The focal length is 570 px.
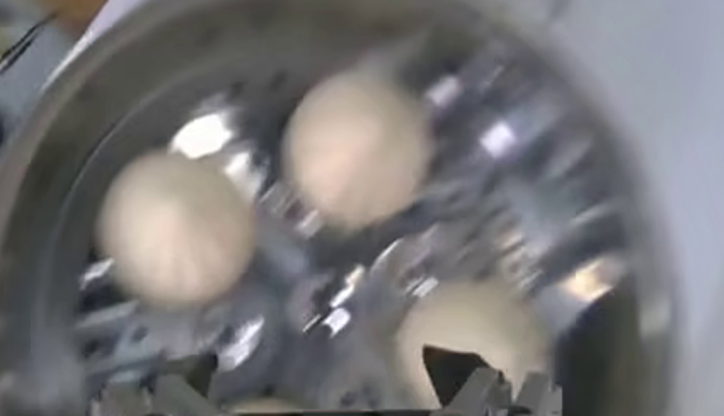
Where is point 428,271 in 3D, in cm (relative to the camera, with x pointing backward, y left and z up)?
(-30.5, -3.5, -3.4)

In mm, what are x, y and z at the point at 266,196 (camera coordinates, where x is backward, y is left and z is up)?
(-298, 51, 6)

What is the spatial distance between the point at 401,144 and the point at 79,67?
0.15 m

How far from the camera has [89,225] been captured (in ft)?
0.89

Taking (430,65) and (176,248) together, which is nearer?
(176,248)

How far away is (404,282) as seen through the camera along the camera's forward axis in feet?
0.99

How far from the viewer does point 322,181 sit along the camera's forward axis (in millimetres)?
279

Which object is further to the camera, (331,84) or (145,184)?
(331,84)

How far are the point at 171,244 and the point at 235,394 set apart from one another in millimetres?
86

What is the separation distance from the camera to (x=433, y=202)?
317 mm

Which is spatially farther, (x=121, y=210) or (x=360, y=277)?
(x=360, y=277)

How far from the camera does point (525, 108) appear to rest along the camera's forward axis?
0.981 ft

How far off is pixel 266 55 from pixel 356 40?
0.05m

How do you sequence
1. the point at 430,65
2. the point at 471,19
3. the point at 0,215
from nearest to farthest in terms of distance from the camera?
1. the point at 0,215
2. the point at 471,19
3. the point at 430,65

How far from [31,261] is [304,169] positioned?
5.23 inches

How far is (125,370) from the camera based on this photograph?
25.9 centimetres

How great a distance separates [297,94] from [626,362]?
0.684ft

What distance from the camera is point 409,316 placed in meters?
0.29

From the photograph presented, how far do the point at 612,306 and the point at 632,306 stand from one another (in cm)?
1.3

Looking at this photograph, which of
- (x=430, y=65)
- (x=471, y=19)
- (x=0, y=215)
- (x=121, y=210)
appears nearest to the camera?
(x=0, y=215)

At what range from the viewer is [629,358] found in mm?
251

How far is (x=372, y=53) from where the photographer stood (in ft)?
1.04

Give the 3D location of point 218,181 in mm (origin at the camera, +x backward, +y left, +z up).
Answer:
(-253, 65, 12)
